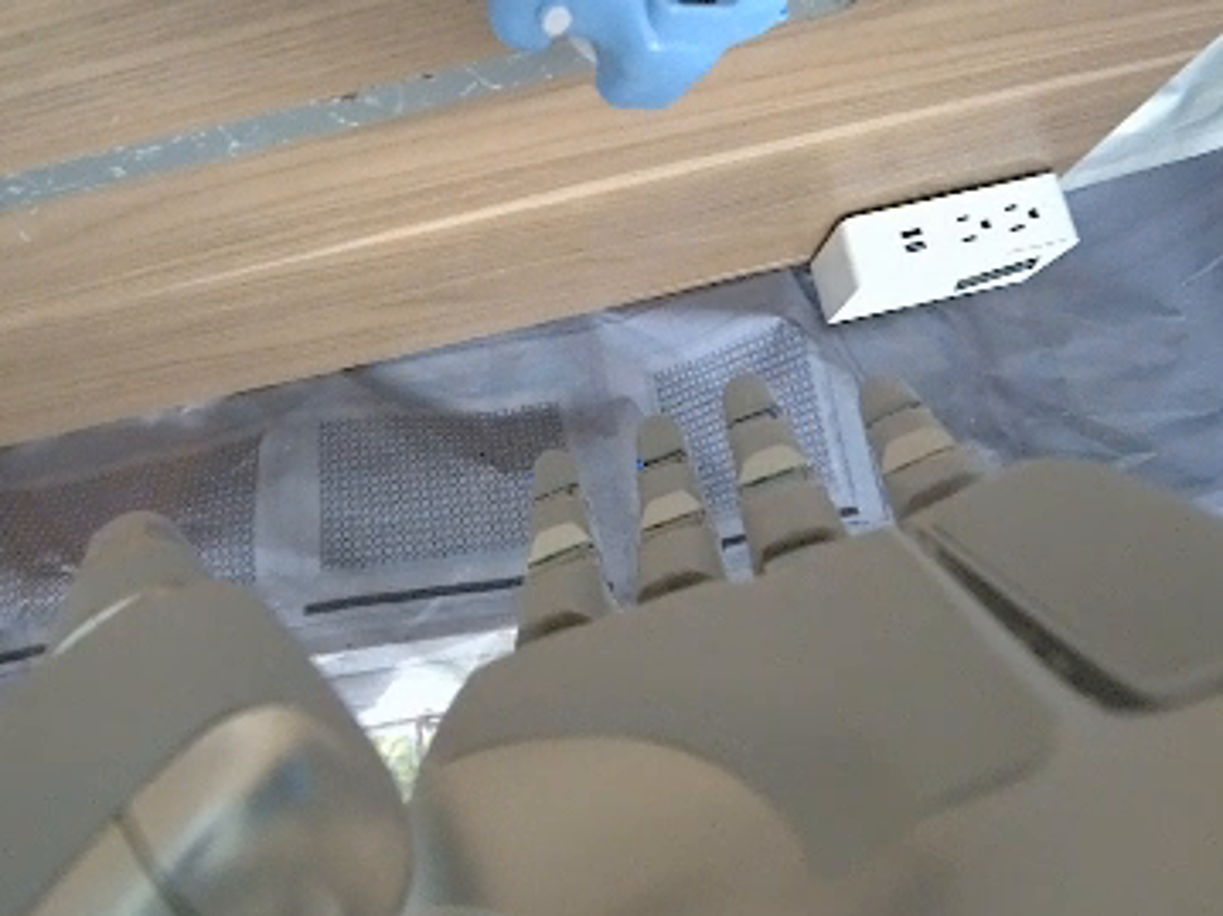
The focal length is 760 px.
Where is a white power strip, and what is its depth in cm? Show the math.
Pixel: (948, 246)
Edges: (933, 200), (955, 296)
Apparent size = √((955 − 933)² + (296 − 200)²) = 98 px
Physical size ≈ 6.4 cm
Distance from the camera = focal length × physical size ÷ apparent size = 760 × 6.4 ÷ 98 = 49.6 cm
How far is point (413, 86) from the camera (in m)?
0.277
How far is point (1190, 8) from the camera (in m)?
0.339
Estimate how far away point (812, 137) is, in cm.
37.7
